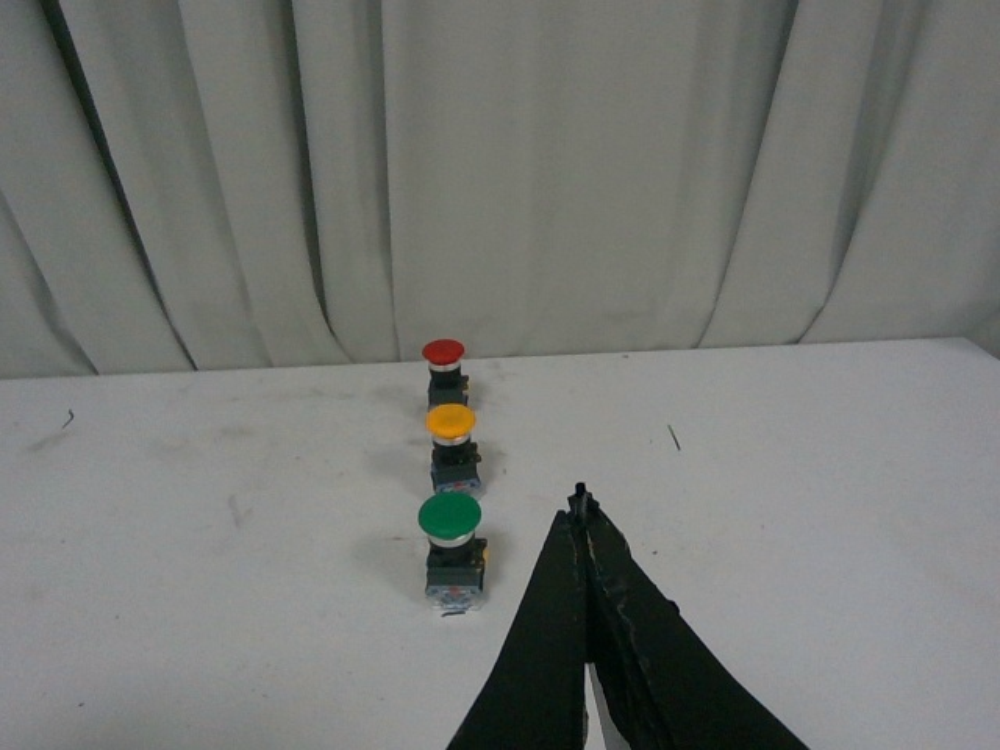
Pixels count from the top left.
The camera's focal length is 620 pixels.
Planning a pinch grasp: is the green button near (453, 514) narrower than the 8 cm finger gap?
(a) Yes (b) No
a
Tell me which of the green button near (453, 514) and the red-capped button near (442, 352) is more distant from the lens.
(a) the green button (b) the red-capped button
b
Where along the depth axis is the yellow button near (449, 421), counting from the camera?
(a) 21.1 cm (b) 9.6 cm (c) 46.3 cm
c
